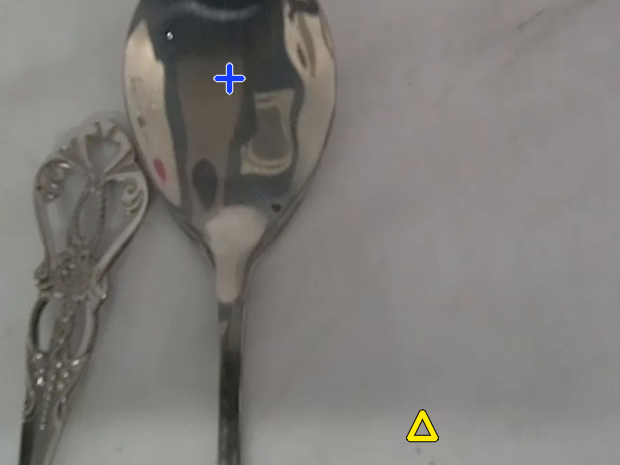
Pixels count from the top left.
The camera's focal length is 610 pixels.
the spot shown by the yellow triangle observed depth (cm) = 11.9
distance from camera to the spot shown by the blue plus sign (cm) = 10.0
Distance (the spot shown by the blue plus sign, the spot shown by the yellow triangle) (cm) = 6.9
